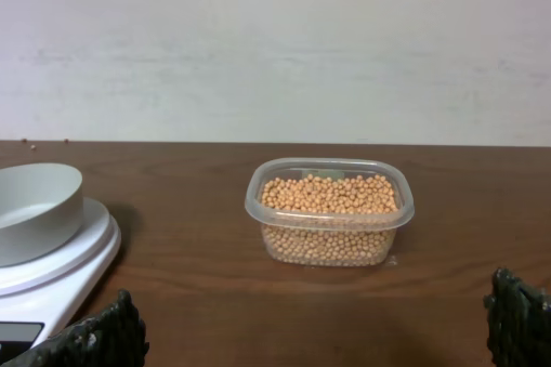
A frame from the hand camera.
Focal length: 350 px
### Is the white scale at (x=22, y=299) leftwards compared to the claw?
yes

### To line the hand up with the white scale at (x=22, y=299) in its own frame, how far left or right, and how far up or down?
The gripper should go 23.2cm to the left and 12.7cm down.

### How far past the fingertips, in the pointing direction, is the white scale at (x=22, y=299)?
The white scale at (x=22, y=299) is 15.0cm ahead.

